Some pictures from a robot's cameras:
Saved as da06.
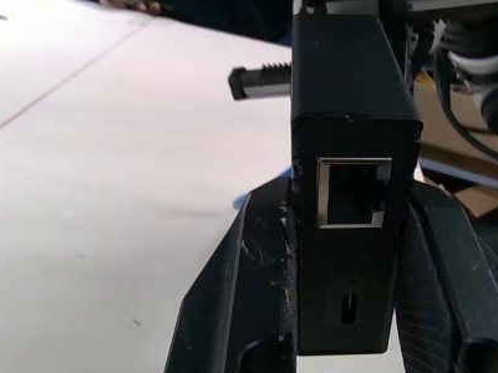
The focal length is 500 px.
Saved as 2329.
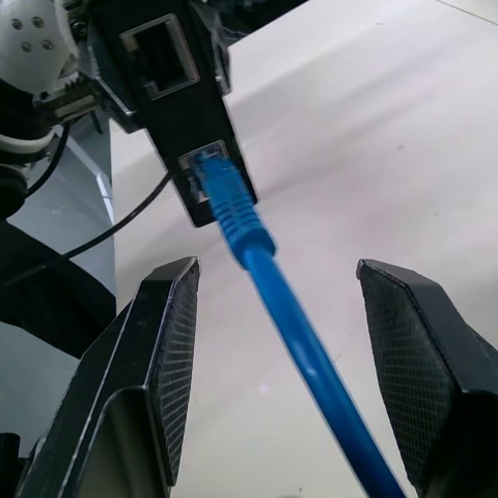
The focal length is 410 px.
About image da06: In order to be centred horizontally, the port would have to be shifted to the left.
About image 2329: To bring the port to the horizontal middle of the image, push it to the right.
